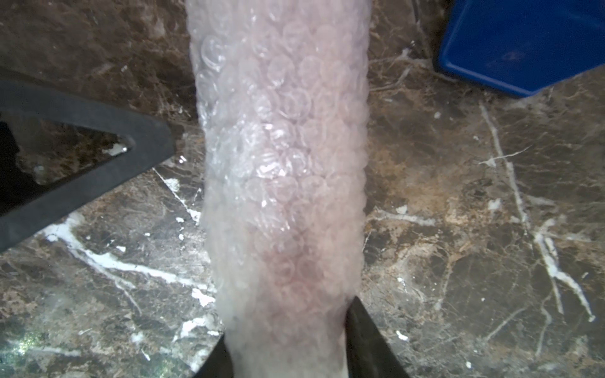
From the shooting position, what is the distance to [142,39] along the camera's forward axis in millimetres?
118

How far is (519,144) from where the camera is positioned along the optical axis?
0.13m

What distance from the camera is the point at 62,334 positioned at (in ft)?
0.47

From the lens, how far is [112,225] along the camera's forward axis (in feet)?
0.44

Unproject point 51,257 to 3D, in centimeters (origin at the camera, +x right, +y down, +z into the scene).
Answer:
(-15.9, 4.1, 13.4)

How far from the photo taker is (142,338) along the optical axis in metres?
0.14

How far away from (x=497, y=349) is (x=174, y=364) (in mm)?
233

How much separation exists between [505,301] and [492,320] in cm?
1.6

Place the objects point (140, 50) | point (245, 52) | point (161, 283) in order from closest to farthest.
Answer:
1. point (245, 52)
2. point (140, 50)
3. point (161, 283)

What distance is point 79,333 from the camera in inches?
5.62

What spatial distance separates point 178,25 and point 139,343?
7.52 inches

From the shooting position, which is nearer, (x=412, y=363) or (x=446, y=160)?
(x=446, y=160)

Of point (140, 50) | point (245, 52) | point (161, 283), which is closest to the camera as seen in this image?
point (245, 52)

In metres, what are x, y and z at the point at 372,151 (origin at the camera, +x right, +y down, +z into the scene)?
(0.044, -0.021, 0.132)

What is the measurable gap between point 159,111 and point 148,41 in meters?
0.04

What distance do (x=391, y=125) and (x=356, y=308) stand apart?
0.10 metres

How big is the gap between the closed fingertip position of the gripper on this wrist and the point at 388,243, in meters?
0.07

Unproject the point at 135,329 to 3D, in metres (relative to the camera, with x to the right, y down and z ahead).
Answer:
(-0.112, 0.089, 0.144)

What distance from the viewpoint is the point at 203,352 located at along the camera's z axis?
0.484ft

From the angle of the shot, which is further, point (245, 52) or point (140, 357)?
point (140, 357)

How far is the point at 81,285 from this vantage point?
13.8 cm

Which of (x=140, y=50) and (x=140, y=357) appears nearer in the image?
(x=140, y=50)

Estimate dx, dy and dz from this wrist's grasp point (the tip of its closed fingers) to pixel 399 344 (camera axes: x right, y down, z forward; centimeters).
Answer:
(7.0, 5.4, 5.7)

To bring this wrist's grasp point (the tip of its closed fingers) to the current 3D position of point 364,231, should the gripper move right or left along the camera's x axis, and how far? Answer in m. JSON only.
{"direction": "right", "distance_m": 0.041}

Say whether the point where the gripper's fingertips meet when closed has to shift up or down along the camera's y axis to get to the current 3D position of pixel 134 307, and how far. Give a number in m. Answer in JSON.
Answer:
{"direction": "down", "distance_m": 0.024}

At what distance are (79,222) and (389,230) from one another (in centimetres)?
19.7

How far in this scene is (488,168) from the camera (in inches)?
5.35
